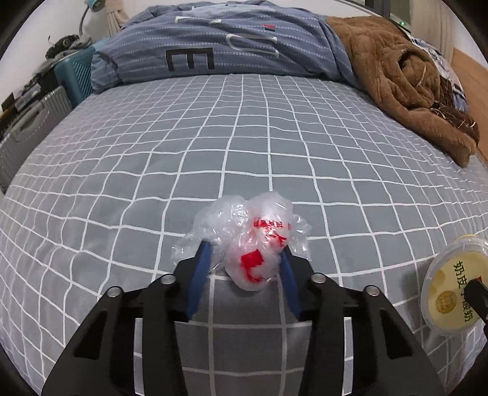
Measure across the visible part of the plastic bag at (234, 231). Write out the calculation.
True size ≈ 6.0 cm
Endpoints: (215, 200), (266, 283)
Size in pixels = sqrt((266 - 215)^2 + (283 - 200)^2) = 97 px
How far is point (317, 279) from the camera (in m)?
0.07
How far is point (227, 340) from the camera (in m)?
0.10
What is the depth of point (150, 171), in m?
0.20
